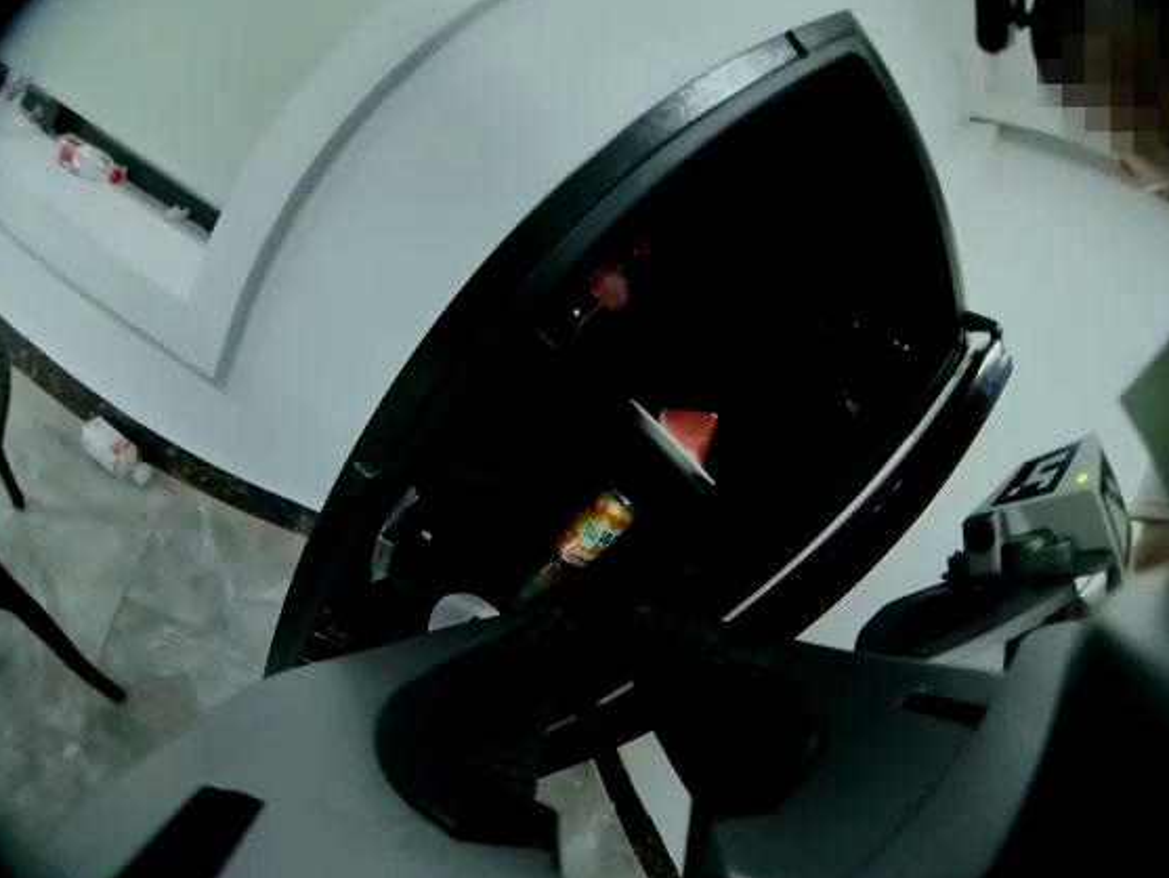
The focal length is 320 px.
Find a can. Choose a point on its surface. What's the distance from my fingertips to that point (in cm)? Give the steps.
Where the fingertips would meet: at (610, 605), depth ≈ 11.0 cm
Can: at (594, 530), depth ≈ 41.2 cm
Forward = object depth - fingertip depth = 41.2 - 11.0 = 30.2 cm
Right of the fingertips ≈ 0.0 cm
Down from the fingertips ≈ 4.0 cm
Total distance = sqrt(forward^2 + right^2 + down^2) = sqrt(30.2^2 + 0.0^2 + 4.0^2) = 30.5 cm
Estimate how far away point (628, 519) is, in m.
0.414
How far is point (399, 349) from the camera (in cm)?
43.8
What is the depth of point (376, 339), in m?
0.421
